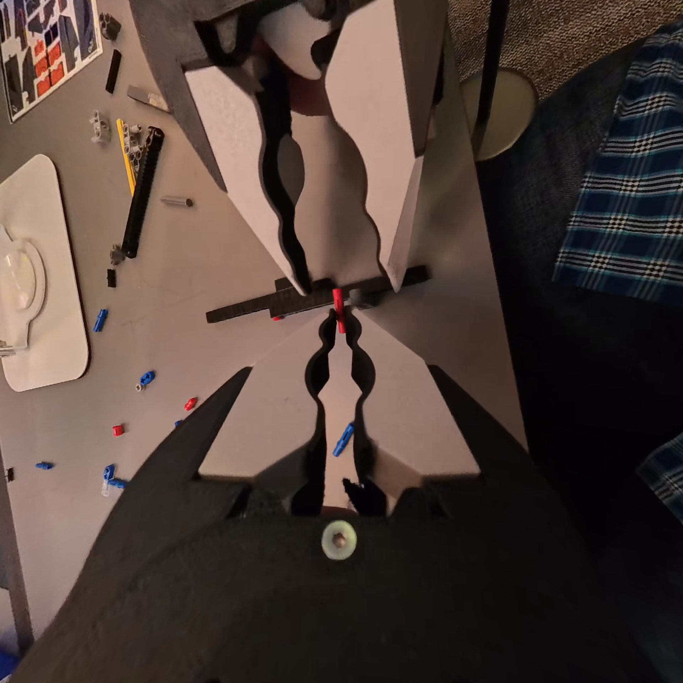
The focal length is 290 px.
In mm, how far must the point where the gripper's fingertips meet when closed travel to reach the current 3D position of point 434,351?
57

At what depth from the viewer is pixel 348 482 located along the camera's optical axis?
185 mm

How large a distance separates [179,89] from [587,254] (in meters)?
0.204

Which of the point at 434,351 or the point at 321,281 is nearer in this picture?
the point at 434,351

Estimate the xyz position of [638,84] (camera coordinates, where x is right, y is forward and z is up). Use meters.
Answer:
(0.154, 0.149, 0.133)

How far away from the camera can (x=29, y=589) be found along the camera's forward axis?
0.355 m

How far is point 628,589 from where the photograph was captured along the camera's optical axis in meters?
0.175

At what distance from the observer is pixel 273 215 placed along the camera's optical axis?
0.130 meters

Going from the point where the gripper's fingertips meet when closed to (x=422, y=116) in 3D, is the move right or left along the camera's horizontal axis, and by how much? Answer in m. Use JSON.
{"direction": "right", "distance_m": 0.026}

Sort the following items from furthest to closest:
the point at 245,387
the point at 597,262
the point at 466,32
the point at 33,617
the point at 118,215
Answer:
1. the point at 466,32
2. the point at 33,617
3. the point at 118,215
4. the point at 597,262
5. the point at 245,387

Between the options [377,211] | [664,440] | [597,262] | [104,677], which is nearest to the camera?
[104,677]

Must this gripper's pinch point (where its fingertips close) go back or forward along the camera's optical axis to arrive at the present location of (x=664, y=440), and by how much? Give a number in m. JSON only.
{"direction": "forward", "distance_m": 0.023}

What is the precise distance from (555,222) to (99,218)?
36.1 cm

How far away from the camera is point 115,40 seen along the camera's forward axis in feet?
0.782

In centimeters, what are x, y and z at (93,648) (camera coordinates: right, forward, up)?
(-3.3, 3.8, -4.1)

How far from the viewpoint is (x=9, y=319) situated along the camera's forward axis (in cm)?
32.0

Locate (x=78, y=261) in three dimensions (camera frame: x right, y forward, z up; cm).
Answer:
(-25.5, 27.8, 7.7)

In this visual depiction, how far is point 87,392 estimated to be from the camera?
0.286 meters

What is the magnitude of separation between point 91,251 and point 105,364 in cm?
10.7

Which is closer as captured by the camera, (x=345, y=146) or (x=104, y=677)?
(x=104, y=677)

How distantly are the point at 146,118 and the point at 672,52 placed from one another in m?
0.338

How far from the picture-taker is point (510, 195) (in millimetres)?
181

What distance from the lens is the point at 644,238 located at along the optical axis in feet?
0.463

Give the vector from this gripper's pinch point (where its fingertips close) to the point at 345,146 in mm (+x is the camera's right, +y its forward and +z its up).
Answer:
(2, 21, 102)

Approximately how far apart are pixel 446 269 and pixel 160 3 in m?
0.148

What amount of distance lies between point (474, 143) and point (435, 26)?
0.848 metres

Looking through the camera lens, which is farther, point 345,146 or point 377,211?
point 345,146
